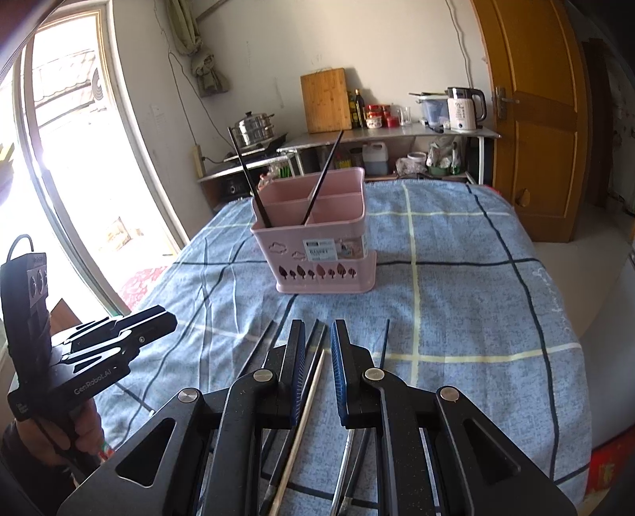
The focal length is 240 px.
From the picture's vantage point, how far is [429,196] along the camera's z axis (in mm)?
481

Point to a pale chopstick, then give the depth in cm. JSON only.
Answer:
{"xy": [309, 401], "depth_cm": 22.0}

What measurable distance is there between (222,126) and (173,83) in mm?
566

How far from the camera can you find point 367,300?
0.306 m

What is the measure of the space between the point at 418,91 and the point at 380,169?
609 millimetres

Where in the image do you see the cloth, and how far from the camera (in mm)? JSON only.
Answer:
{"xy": [456, 301], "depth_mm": 262}

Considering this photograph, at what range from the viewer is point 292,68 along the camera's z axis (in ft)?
4.084

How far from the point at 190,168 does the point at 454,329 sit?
168.4cm

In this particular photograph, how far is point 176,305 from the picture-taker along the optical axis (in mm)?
395

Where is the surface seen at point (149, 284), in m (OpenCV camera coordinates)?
(-1.511, 0.161, 1.845)

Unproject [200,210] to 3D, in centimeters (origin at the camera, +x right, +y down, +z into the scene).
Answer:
(-79.7, -38.6, 153.1)

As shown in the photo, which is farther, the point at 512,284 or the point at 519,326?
the point at 512,284

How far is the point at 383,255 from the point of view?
370mm

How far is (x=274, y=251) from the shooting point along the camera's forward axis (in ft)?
1.038

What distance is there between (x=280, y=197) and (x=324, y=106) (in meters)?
1.360

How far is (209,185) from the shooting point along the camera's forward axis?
1537 millimetres

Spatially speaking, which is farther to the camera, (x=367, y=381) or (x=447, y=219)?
(x=447, y=219)

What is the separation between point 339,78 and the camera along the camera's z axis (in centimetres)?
119.8

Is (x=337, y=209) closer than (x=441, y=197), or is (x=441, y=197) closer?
(x=337, y=209)
